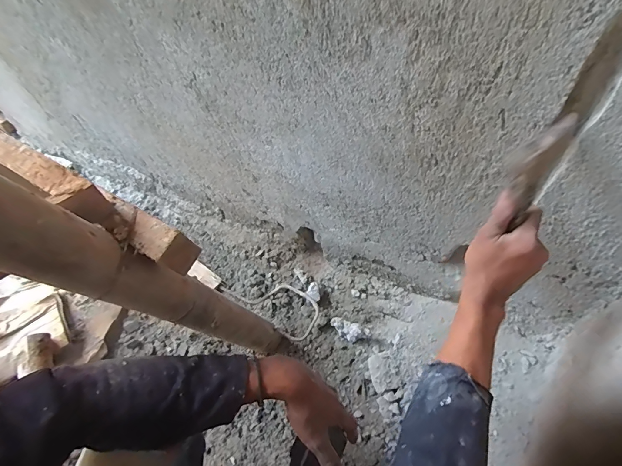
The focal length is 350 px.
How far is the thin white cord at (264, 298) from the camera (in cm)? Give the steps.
Endpoints: (220, 286), (299, 341)
Real size ≈ 23.3 cm
Size in the image = √((299 - 220)² + (341 - 286)²) = 96 px
Depth = focal length · real size / size in the image = 350 · 23.3 / 96 = 84.9 cm
